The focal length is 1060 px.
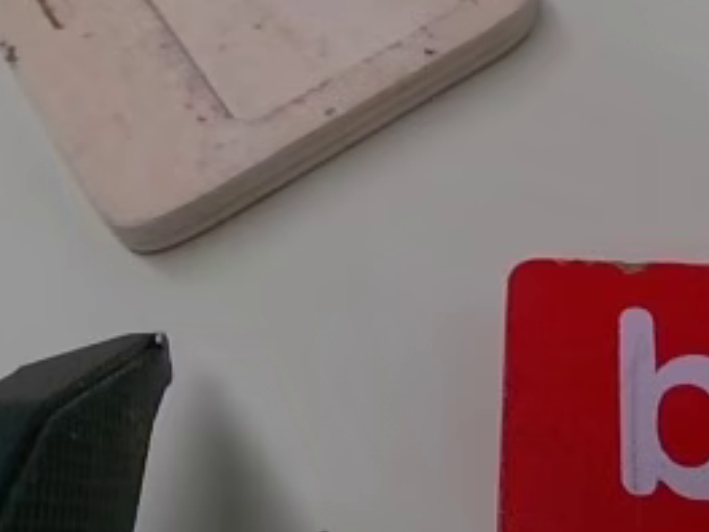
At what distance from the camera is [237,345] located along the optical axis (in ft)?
0.374

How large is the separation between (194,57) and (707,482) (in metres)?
0.076

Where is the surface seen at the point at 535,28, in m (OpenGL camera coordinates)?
(0.022, 0.029, -0.129)

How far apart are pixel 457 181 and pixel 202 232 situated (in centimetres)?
3.0

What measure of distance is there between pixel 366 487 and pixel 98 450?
32mm

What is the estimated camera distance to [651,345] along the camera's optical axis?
100 mm

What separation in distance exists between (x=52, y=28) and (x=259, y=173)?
0.034 meters

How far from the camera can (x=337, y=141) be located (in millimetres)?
123

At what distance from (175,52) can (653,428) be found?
71 millimetres

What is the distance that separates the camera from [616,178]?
11.8 cm

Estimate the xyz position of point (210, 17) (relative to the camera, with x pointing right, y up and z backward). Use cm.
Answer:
(-1.8, 3.1, -13.2)

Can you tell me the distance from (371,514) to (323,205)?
0.118 feet

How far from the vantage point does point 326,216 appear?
12.0 centimetres

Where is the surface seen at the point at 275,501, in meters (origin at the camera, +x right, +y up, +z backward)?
(-0.008, -0.023, -0.106)

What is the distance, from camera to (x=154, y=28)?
0.131m

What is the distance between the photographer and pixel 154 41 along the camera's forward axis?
0.130m

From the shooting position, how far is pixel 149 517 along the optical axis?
107mm

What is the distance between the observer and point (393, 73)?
12.2 cm
